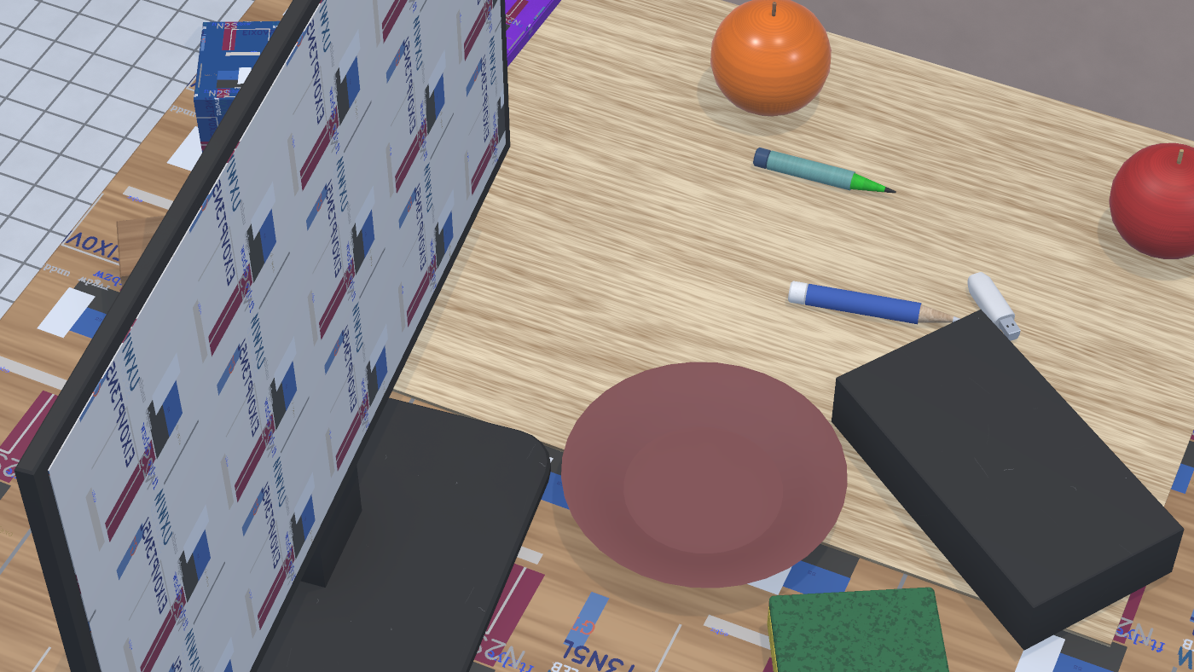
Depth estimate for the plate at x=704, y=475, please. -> 1.4 metres
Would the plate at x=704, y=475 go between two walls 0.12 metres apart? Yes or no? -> no
